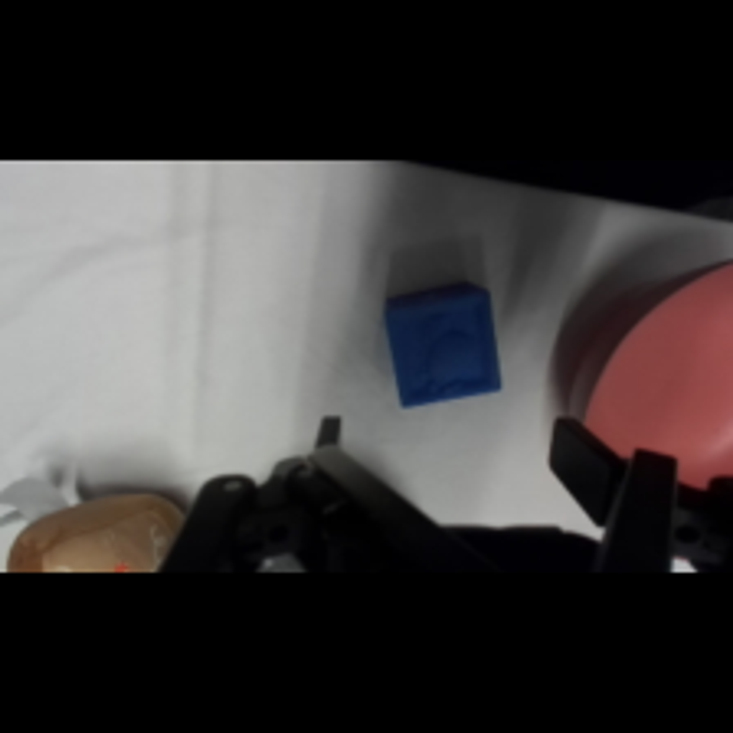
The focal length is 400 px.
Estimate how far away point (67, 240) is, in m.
0.251
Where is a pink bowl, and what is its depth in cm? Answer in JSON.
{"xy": [669, 391], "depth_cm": 26.1}
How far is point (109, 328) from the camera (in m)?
0.266
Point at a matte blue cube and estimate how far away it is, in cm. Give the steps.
Position in the image: (443, 341)
Endpoints: (395, 353), (492, 336)
Size in the image = √((492 - 395)² + (353 - 336)²) = 98 px
Real size ≈ 5.2 cm
Distance from the camera = focal length × real size / size in the image = 400 × 5.2 / 98 = 21.2 cm
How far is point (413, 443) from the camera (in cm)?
28.1
